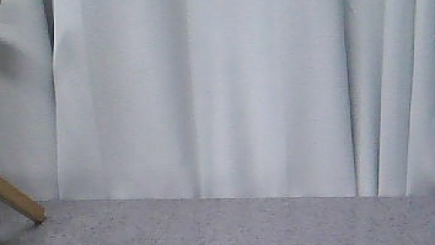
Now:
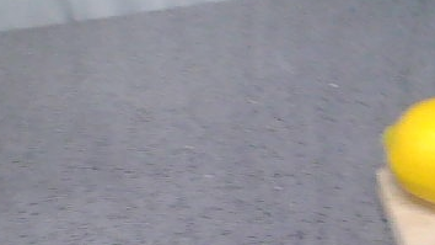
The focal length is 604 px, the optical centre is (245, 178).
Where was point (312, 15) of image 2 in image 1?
[415, 219]
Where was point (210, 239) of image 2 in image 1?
out of view
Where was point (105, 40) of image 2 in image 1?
[226, 215]
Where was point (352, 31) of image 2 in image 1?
out of view
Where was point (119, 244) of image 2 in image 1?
out of view
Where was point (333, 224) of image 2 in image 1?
out of view
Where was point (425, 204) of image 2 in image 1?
out of view
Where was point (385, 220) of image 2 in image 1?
out of view
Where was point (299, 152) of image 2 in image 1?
out of view
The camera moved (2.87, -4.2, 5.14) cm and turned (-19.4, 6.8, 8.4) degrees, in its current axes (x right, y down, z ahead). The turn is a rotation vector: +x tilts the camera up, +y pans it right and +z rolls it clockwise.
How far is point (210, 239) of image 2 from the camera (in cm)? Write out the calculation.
In image 1: out of view, so can't triangulate
Estimated depth ≈ 40.4 cm
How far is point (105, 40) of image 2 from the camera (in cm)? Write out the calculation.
In image 1: (226, 215)
Lens distortion: small
Corrected for the turn = (226, 215) rotated by (19.4, -6.8, -8.4) degrees = (141, 14)
Parallax in x = 141 - 105 = 36 px
Pixels from centre = 141 - 245 = -104 px
Depth = (focal length × move right - pixels from centre × move ahead) / parallax = (604 × 2.87 - (-104) × 5.14) / 36 = (1733.48 - (-534.56)) / 36 = 2268.04 / 36 = 63.0 cm
